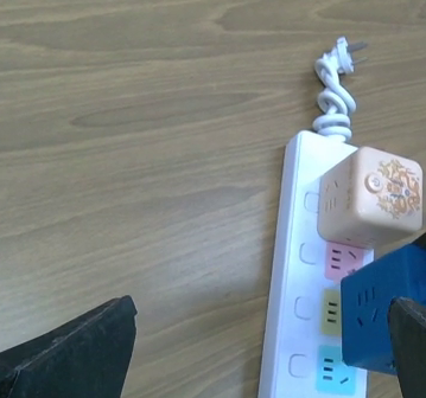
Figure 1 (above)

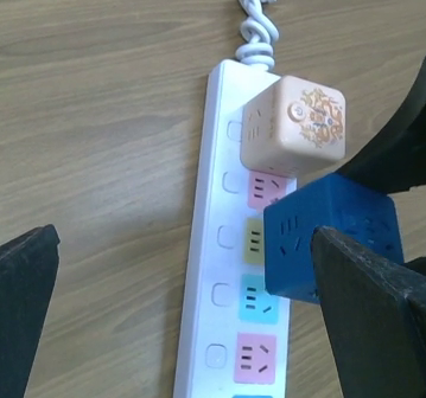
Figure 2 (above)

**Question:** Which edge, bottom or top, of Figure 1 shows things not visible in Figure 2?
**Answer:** Top

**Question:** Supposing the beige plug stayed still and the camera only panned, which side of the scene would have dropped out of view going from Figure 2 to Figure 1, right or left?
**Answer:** Right

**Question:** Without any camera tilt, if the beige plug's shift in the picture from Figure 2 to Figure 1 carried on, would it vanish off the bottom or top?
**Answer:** Bottom

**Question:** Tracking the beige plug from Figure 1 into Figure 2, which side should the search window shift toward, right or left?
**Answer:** Left

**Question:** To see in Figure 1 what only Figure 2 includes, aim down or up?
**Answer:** Down

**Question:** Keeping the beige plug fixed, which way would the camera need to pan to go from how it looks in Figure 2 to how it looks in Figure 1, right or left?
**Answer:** Left

